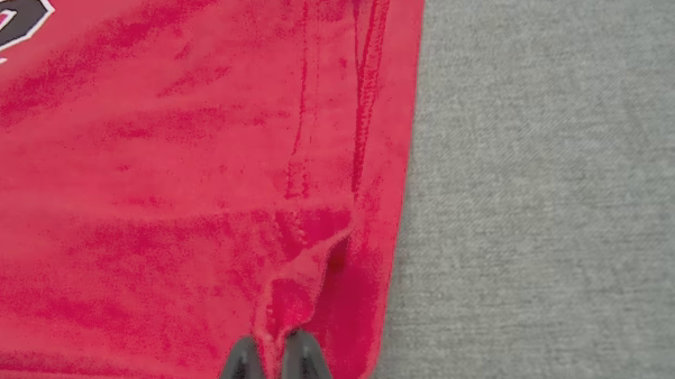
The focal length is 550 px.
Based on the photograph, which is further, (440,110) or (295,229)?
(440,110)

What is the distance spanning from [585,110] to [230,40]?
11.1 centimetres

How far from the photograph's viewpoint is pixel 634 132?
15.9 cm

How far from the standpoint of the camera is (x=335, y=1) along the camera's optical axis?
0.658 feet

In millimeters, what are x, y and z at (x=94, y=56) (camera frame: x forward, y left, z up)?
(196, 84, 46)

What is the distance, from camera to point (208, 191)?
14.8cm

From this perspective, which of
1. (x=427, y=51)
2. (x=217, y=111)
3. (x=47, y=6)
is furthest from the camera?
(x=47, y=6)

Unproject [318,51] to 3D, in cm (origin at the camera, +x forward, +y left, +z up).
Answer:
(18.7, 0.7, 4.3)

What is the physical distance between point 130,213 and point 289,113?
0.055m

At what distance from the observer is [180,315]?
0.404ft

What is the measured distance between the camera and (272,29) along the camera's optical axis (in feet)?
0.647

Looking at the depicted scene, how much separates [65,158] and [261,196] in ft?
0.217

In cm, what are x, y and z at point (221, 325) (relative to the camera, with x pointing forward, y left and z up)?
(12.0, 2.6, -3.0)

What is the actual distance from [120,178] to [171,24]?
7.4 cm

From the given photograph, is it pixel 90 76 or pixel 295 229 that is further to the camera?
pixel 90 76

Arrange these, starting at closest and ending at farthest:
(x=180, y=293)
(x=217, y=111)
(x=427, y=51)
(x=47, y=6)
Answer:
(x=180, y=293)
(x=217, y=111)
(x=427, y=51)
(x=47, y=6)

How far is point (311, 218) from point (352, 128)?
0.118ft

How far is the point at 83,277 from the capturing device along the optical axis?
0.432ft

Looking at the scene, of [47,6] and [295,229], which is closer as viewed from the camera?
[295,229]

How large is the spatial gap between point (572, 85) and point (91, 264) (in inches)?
5.57

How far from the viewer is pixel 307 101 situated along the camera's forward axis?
0.172 meters

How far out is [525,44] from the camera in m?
0.191

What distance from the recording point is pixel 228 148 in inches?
6.32
